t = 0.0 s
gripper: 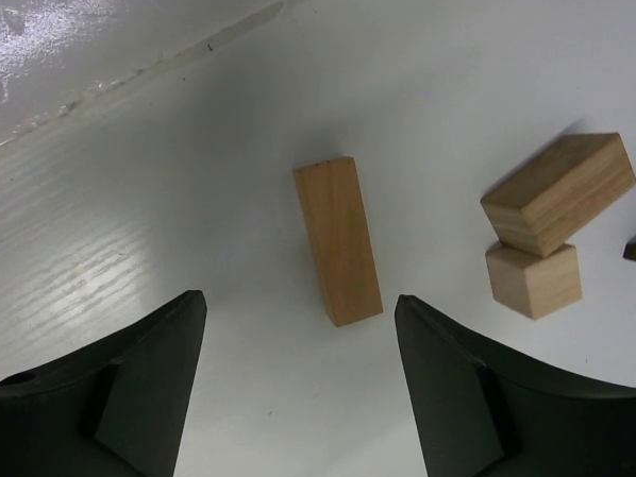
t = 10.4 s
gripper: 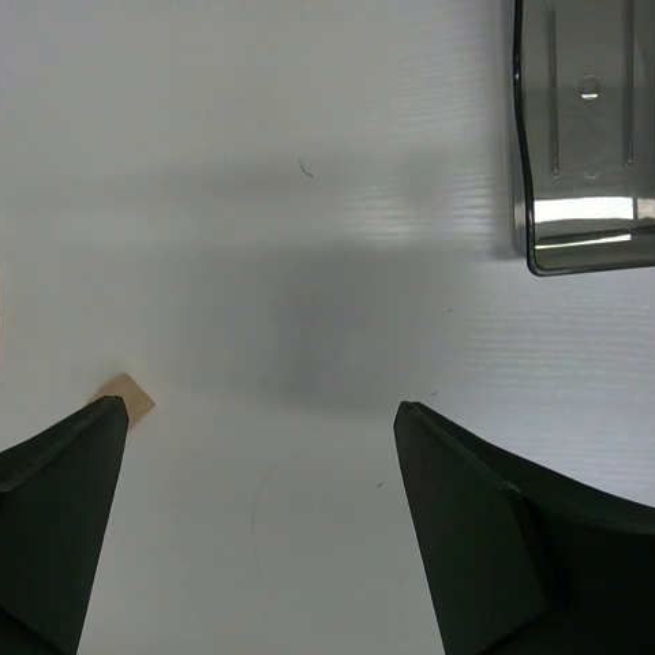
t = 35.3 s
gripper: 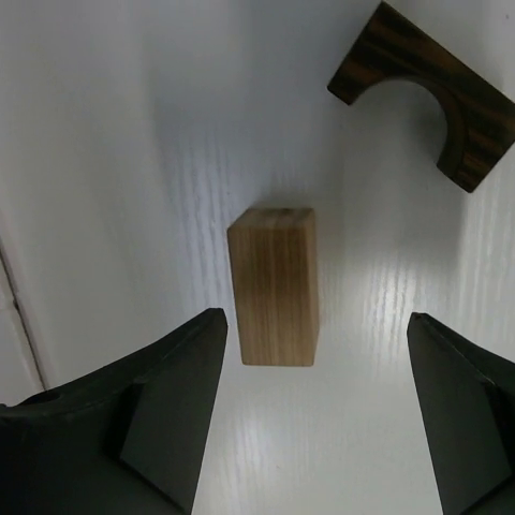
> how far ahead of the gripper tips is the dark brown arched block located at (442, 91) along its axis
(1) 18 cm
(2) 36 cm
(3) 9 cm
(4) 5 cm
(4)
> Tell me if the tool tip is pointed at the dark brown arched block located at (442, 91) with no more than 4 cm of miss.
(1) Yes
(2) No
(2)
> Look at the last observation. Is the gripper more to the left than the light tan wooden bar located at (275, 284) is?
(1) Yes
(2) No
(2)
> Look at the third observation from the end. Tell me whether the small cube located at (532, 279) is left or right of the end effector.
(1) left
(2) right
(2)
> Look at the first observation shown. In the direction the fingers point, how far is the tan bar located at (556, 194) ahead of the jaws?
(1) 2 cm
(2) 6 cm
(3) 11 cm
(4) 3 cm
(2)
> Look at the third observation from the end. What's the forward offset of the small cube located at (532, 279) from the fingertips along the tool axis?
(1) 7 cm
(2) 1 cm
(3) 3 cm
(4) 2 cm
(3)
